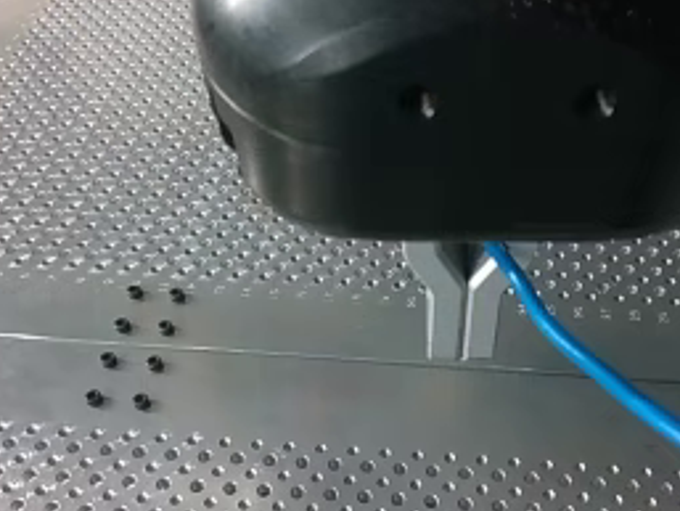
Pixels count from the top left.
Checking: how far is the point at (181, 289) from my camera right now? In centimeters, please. About 58.7 cm.
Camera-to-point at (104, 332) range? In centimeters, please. About 56.6 cm.
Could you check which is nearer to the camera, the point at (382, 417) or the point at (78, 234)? The point at (382, 417).
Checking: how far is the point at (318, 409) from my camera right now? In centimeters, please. About 51.6 cm.
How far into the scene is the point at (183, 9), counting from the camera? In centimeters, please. About 85.4 cm.
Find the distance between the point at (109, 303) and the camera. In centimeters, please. About 58.4 cm.
